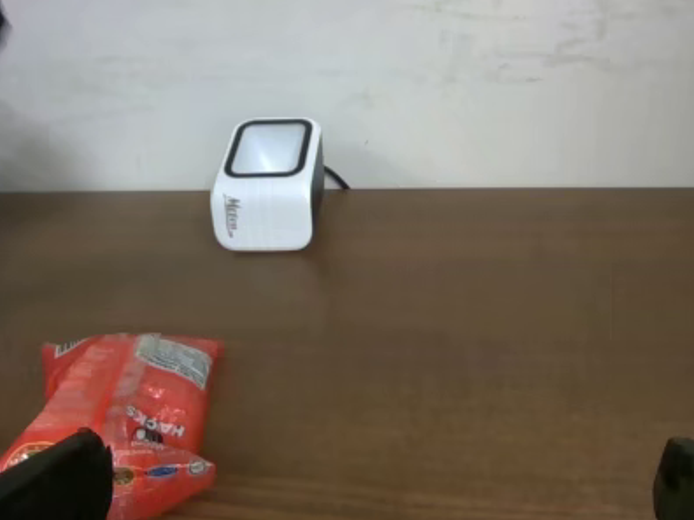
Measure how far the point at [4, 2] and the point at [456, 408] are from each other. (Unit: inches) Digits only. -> 23.8
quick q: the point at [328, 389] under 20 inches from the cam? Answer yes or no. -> yes
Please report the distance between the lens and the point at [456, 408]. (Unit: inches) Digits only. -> 13.0
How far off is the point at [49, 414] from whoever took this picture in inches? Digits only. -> 11.3
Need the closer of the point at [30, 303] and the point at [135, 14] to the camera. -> point at [30, 303]
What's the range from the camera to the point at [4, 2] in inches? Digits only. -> 23.5
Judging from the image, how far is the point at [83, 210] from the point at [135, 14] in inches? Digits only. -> 8.5
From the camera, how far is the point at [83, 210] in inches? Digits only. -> 25.1
